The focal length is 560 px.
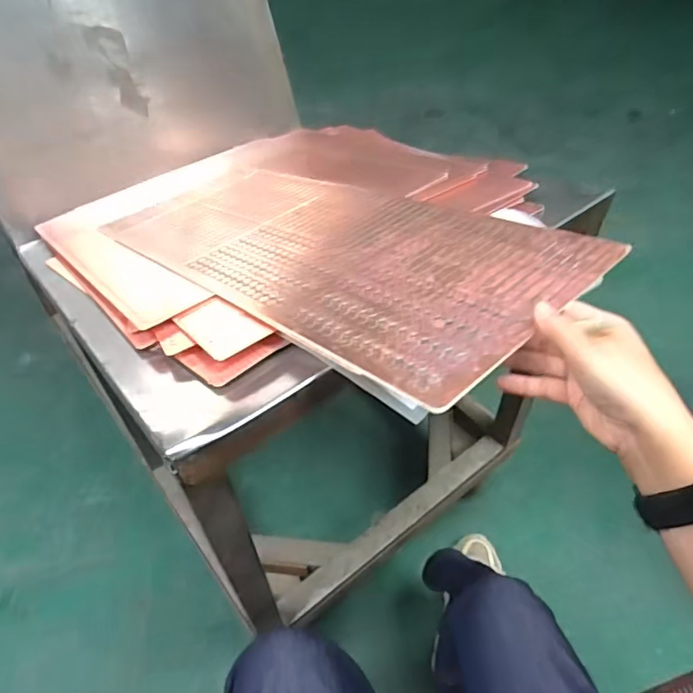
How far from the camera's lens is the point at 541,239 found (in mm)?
514

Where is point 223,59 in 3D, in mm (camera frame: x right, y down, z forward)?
(-214, -500, 975)

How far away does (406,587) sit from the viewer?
1.010 m

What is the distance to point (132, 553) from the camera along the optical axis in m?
1.069

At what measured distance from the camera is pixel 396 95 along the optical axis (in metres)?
2.043

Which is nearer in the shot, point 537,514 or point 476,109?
point 537,514

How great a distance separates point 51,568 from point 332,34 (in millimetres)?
1830

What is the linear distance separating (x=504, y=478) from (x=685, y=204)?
3.904 feet

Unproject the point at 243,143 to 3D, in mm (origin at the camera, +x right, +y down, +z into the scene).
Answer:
(-187, -367, 1014)

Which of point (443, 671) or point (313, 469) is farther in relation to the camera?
point (313, 469)

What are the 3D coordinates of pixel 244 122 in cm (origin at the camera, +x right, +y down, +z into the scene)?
(-18.6, -40.8, 101.8)

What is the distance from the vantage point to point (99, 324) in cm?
59.8

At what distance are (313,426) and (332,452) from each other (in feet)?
0.211

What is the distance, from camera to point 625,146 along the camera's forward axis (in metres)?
2.099

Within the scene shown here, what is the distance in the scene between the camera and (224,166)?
93.6 cm

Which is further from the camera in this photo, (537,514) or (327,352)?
(537,514)

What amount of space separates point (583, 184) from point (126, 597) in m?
1.761

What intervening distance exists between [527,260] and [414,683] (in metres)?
0.801

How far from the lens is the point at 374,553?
873 mm

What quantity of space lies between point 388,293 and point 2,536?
1037mm

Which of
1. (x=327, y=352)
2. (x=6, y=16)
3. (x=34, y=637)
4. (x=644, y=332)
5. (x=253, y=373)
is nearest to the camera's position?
(x=327, y=352)

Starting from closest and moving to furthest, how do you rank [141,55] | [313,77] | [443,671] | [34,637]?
[443,671]
[141,55]
[34,637]
[313,77]

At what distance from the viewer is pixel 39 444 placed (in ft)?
4.083
